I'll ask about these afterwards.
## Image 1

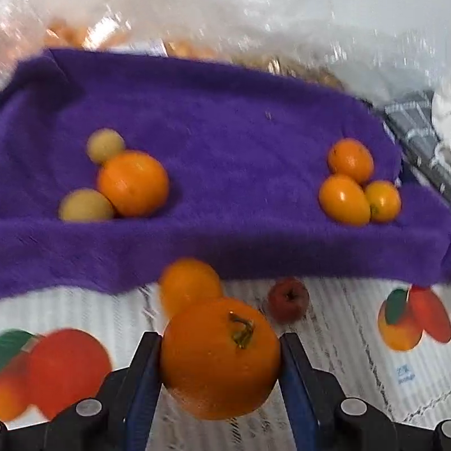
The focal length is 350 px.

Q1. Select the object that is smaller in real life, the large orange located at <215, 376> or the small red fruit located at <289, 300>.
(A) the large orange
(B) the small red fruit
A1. B

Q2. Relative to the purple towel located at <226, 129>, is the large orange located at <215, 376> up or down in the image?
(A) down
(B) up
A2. A

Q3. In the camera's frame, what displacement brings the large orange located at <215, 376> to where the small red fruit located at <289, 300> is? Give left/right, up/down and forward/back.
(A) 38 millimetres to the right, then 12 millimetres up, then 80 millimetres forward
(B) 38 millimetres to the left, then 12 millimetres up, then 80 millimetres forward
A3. A

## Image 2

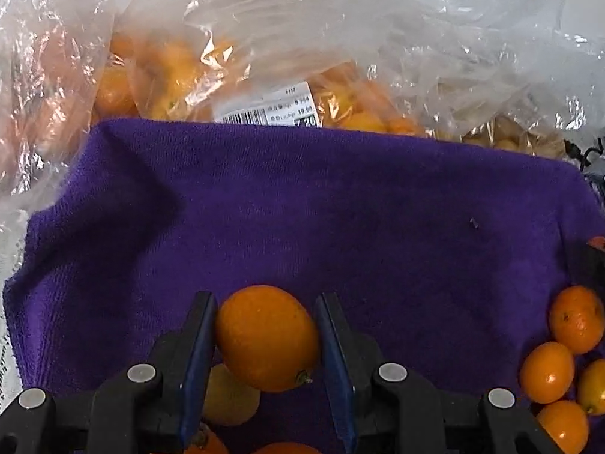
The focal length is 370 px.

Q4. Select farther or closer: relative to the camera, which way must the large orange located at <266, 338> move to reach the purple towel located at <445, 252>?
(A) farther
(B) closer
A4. A

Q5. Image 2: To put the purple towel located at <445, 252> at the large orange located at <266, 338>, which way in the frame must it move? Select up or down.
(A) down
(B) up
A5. A

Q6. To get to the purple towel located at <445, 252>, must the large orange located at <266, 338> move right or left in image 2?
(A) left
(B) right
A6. B

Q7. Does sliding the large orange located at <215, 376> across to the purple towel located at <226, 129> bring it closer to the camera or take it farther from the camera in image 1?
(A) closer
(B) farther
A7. B

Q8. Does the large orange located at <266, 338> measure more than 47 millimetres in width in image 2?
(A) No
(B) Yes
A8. A

